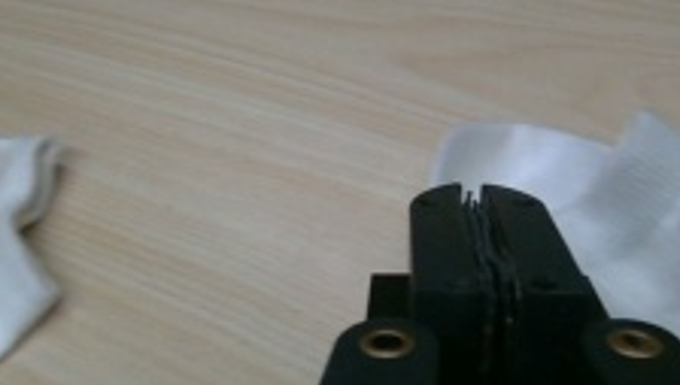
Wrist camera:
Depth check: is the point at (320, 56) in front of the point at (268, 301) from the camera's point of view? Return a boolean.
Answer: false
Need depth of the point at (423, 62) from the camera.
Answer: 219 mm
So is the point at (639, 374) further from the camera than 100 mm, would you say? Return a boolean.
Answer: false
